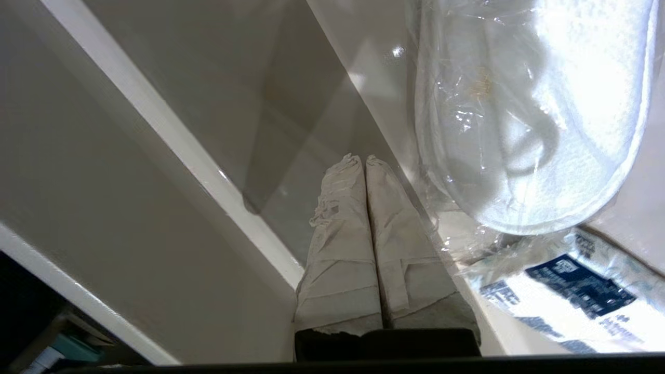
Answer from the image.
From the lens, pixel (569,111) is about 0.19 metres away.
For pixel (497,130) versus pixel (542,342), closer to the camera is pixel (497,130).
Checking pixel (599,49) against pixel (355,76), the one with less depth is pixel (599,49).
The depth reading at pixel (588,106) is 0.18 metres.
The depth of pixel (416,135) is 0.24 metres.
